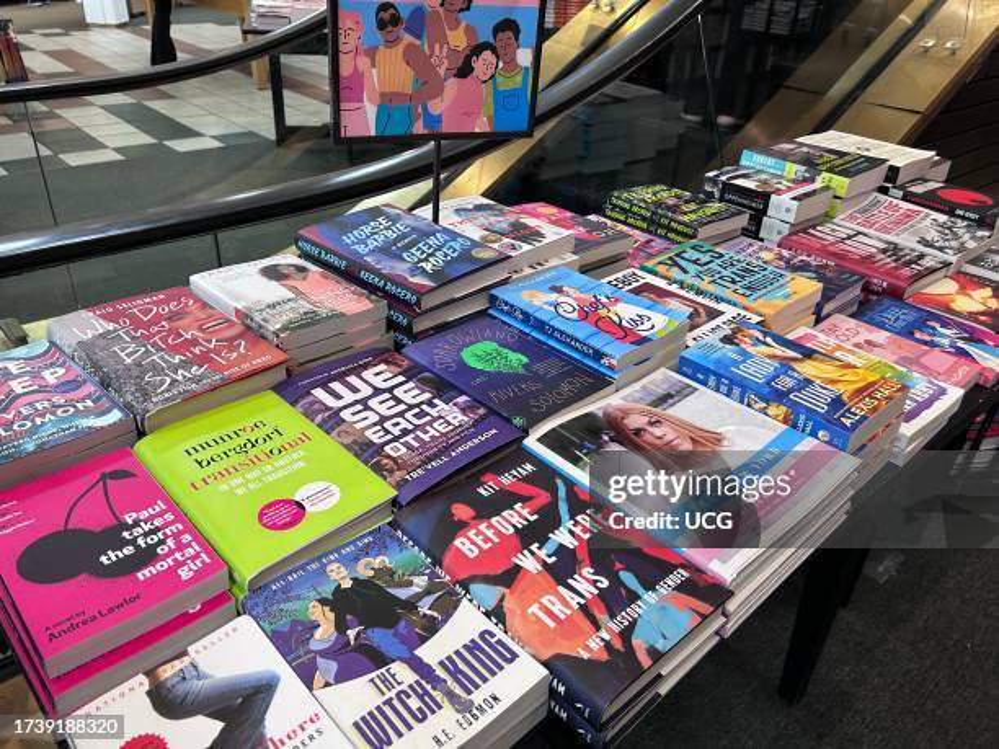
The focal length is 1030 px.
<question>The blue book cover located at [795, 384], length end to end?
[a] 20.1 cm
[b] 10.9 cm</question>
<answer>[a] 20.1 cm</answer>
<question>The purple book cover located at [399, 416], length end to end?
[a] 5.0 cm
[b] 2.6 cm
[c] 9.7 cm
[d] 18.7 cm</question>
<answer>[d] 18.7 cm</answer>
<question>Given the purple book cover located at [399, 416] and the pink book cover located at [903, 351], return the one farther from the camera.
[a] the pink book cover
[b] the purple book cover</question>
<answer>[a] the pink book cover</answer>
